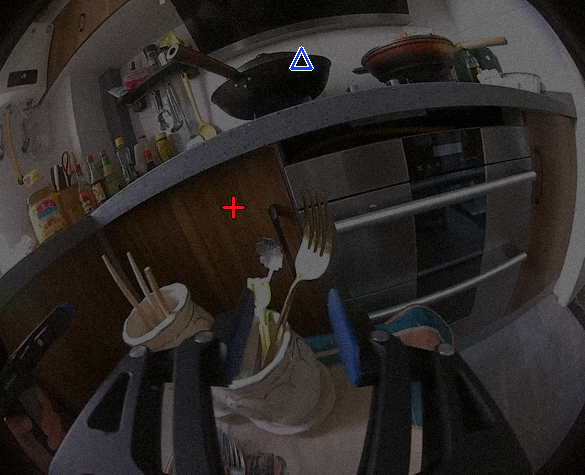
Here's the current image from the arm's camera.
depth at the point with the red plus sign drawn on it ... 37.5 cm
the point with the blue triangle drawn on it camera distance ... 40.4 cm
